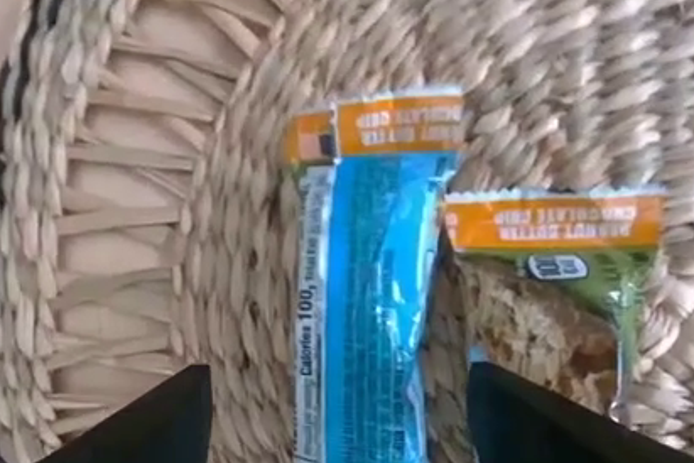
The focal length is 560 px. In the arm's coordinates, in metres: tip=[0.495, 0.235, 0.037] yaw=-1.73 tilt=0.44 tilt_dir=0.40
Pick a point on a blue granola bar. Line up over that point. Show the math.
Blue granola bar: at (368, 325)
Where the gripper would land: (347, 375)
Gap right in the image ≈ 0.004 m
Gap up in the image ≈ 0.011 m
Image right, in the arm's axes = (cos(yaw), sin(yaw)) = (cos(-1.73), sin(-1.73)) = (-0.159, -0.987)
Image up, in the arm's axes = (-sin(yaw), cos(yaw)) = (0.987, -0.159)
Move = gap right × image right + gap up × image up = 0.004 × (-0.159, -0.987) + 0.011 × (0.987, -0.159) = (0.010, -0.006) m
Goal = tip + move = (0.495, 0.235) + (0.010, -0.006) = (0.505, 0.229) m
Length of the move = √(0.010² + (-0.006)²) = 0.012 m
Lined up already (within 0.02 m)? 0.012 < 0.02, so yes
